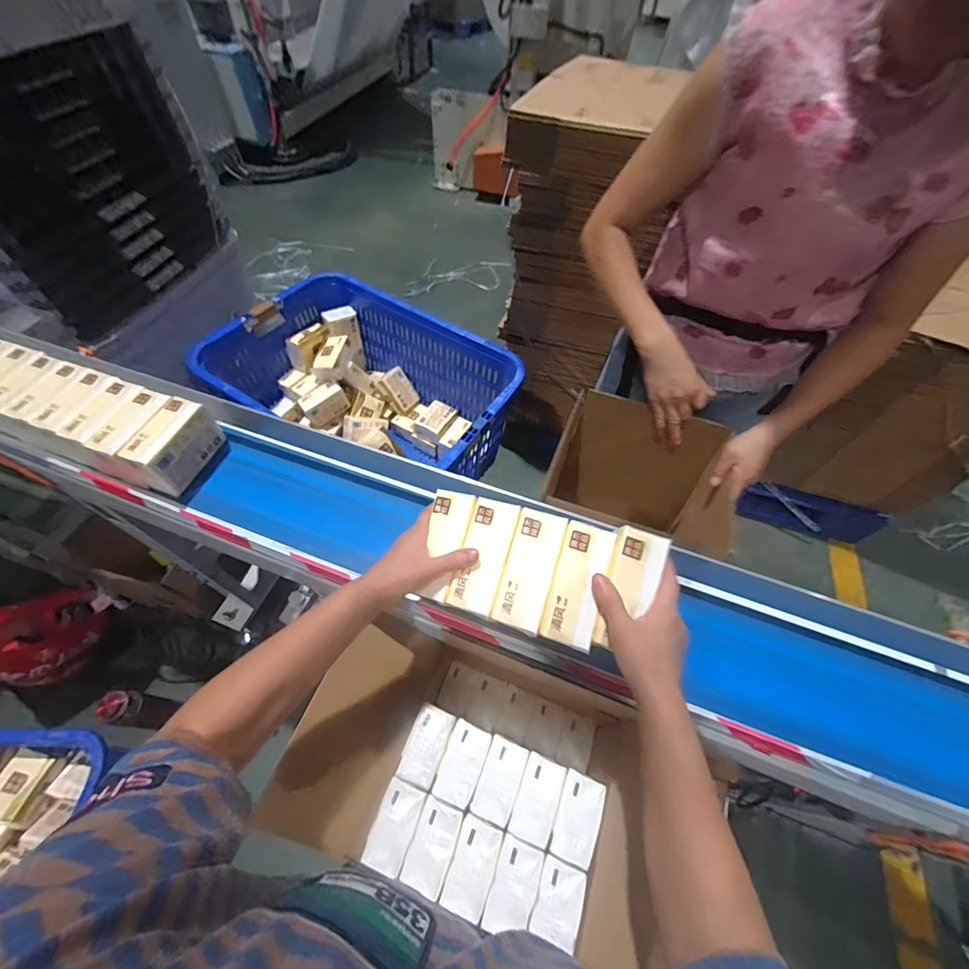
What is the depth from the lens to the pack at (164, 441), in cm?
63.6
